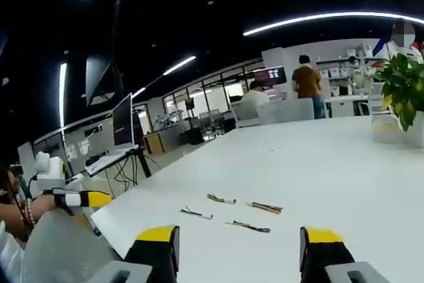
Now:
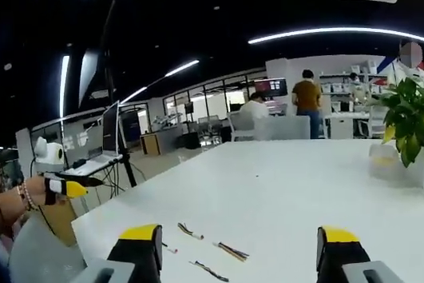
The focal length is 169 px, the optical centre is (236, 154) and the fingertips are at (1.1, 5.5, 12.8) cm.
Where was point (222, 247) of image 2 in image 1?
[256, 205]
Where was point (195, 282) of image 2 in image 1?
[234, 240]
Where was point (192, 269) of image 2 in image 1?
[230, 228]
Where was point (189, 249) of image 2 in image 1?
[224, 213]
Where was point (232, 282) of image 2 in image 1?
[272, 233]
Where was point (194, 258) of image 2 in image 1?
[231, 219]
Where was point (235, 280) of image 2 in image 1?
[275, 230]
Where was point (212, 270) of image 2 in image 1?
[251, 225]
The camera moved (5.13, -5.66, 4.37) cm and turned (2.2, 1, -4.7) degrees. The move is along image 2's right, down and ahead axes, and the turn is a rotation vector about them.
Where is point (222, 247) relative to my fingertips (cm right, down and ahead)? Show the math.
In image 1: (256, 205)
Lens distortion: too large to triangulate
Depth by eye ≈ 29.5 cm
Right of the camera ≈ -2.6 cm
Down from the camera ≈ 18.1 cm
Offset = (right, down, depth) - fingertips = (-2.6, 18.1, 29.5) - (1.1, 5.5, 12.8) = (-3.7, 12.6, 16.7) cm
If I closed now, would that point be between the fingertips? no
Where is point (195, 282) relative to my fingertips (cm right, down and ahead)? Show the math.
In image 1: (234, 240)
Lens distortion: too large to triangulate
Depth by eye ≈ 21.3 cm
Right of the camera ≈ -6.8 cm
Down from the camera ≈ 21.1 cm
Offset = (right, down, depth) - fingertips = (-6.8, 21.1, 21.3) - (1.1, 5.5, 12.8) = (-7.9, 15.6, 8.5) cm
If I closed now, would that point be between the fingertips? no
